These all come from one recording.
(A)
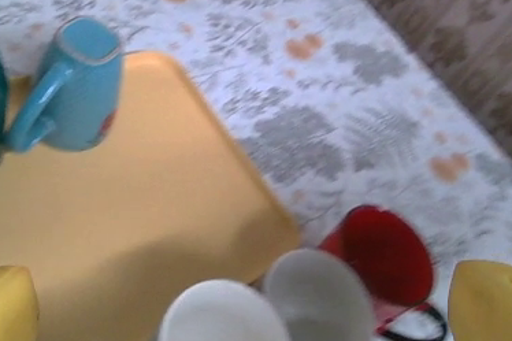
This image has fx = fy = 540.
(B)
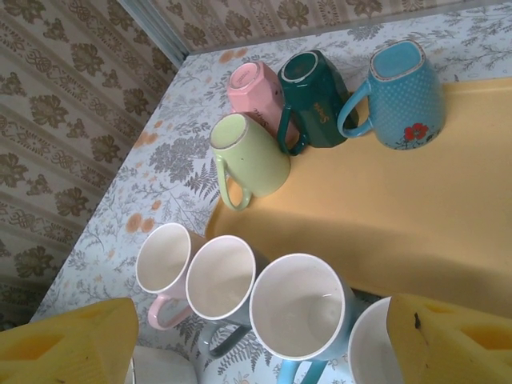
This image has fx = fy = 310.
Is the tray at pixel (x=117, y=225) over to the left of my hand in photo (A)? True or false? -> True.
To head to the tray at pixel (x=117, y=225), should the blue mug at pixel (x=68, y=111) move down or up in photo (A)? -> Down.
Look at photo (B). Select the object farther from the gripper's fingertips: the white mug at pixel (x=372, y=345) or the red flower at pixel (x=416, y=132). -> The red flower.
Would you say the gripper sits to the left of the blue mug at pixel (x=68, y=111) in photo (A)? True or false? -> False.
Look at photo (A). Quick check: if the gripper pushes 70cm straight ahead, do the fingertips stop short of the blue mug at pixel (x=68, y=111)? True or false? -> False.
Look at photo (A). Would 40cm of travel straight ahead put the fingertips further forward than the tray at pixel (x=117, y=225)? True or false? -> True.
